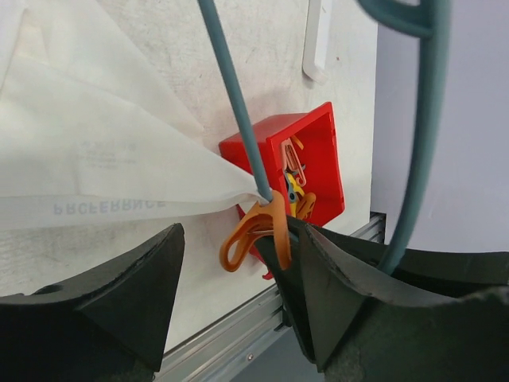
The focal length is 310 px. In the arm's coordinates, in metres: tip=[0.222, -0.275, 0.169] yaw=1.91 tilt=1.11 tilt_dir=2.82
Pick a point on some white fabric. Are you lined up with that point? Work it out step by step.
White fabric: at (101, 145)
Spot straight below the gripper: (100, 202)
Offset right in the picture: about 0.001 m
Offset up in the picture: about 0.045 m
Picture right, in the arm's axes = (cos(yaw), sin(yaw)) = (cos(1.91), sin(1.91)) = (-0.333, 0.943)
Picture up, in the arm's axes = (-sin(yaw), cos(yaw)) = (-0.943, -0.333)
Move = offset right * picture right + offset up * picture up = 0.001 * (-0.333, 0.943) + 0.045 * (-0.943, -0.333) = (-0.043, -0.014) m
Goal = tip + move = (0.222, -0.275) + (-0.043, -0.014) = (0.179, -0.289) m
Distance to move = sqrt((-0.043)^2 + (-0.014)^2) = 0.045 m
Lined up (within 0.02 m)? 0.045 >= 0.02, so no
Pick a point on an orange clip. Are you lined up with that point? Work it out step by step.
Orange clip: at (264, 220)
Spot straight below the gripper: (100, 202)
Offset right in the picture: about 0.027 m
Offset up in the picture: about 0.000 m
Picture right, in the arm's axes = (cos(yaw), sin(yaw)) = (cos(1.91), sin(1.91)) = (-0.333, 0.943)
Picture up, in the arm's axes = (-sin(yaw), cos(yaw)) = (-0.943, -0.333)
Move = offset right * picture right + offset up * picture up = 0.027 * (-0.333, 0.943) + 0.000 * (-0.943, -0.333) = (-0.009, 0.025) m
Goal = tip + move = (0.222, -0.275) + (-0.009, 0.025) = (0.213, -0.250) m
Distance to move = sqrt((-0.009)^2 + 0.025^2) = 0.027 m
Lined up (within 0.02 m)? 0.027 >= 0.02, so no
